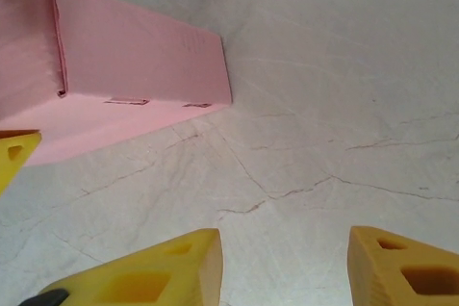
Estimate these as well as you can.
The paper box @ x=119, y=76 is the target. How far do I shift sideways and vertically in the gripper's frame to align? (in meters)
0.060m left, then 0.021m up
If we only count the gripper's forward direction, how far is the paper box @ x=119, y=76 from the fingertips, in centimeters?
6.2cm
